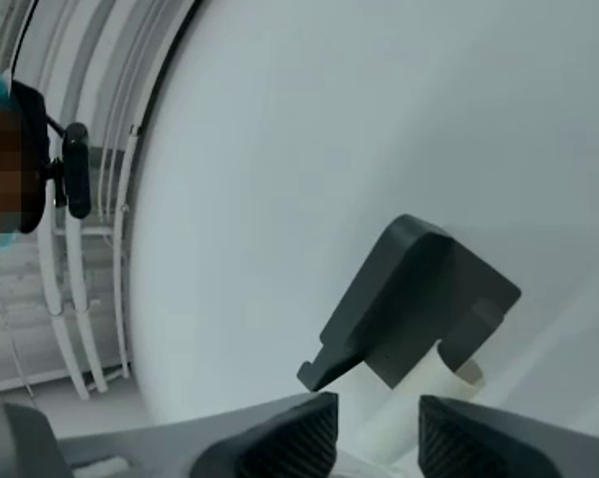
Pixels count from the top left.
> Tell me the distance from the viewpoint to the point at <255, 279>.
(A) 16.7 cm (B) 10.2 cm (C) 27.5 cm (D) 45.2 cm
(D) 45.2 cm
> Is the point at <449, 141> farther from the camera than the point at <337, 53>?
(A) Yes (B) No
(B) No
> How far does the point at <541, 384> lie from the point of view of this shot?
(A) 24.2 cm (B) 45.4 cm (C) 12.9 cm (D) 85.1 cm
(C) 12.9 cm
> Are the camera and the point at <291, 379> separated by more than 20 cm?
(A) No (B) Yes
(B) Yes
